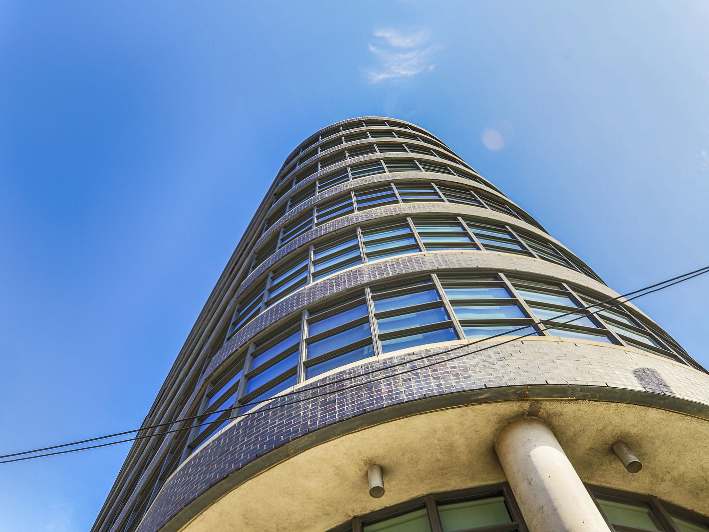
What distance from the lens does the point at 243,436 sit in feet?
26.3

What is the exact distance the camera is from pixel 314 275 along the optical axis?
13.0 metres

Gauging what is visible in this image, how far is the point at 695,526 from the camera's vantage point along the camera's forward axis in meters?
7.91

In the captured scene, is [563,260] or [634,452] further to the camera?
[563,260]

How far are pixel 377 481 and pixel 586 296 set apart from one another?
6.55 metres

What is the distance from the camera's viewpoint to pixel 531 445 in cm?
673

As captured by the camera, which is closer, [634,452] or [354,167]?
[634,452]

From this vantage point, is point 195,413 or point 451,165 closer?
point 195,413

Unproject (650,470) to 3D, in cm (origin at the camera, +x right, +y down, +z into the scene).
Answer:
(408, 282, 769)

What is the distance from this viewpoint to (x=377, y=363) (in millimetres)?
8141

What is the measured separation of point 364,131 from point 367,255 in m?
14.5

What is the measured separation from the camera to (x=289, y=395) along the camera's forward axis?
8.32 metres

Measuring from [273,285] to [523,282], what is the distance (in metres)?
6.44

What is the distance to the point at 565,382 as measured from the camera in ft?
23.7

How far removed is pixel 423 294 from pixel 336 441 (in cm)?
374

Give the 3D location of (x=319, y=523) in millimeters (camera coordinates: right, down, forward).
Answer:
(-497, 3615, 7832)

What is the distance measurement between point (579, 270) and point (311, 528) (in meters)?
11.1

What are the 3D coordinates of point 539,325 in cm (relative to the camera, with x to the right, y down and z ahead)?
(297, 95, 899)

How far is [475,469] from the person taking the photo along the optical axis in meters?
7.54

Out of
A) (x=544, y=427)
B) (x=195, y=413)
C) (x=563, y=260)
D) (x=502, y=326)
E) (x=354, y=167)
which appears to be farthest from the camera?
(x=354, y=167)

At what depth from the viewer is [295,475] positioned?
7.42 metres

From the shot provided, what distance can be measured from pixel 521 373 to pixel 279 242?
38.0 feet

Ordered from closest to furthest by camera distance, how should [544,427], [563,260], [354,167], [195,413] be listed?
[544,427] < [195,413] < [563,260] < [354,167]
